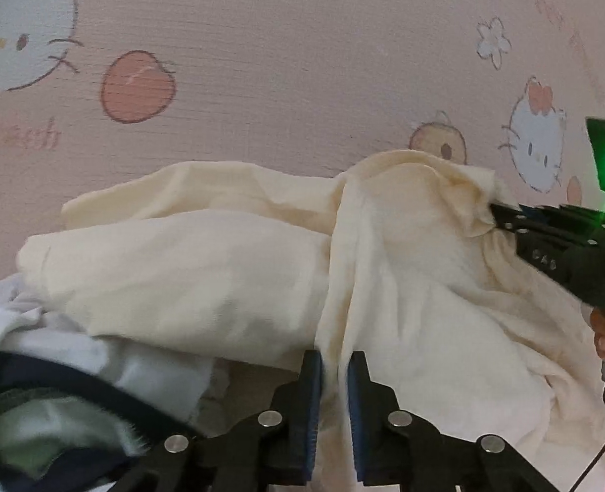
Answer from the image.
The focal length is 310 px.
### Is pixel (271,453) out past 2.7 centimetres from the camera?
yes

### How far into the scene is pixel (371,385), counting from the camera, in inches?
3.6 inches

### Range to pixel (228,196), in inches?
6.6 inches

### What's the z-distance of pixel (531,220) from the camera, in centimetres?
16.6 centimetres

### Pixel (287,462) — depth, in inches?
2.5 inches

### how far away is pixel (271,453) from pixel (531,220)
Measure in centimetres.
20.8 centimetres

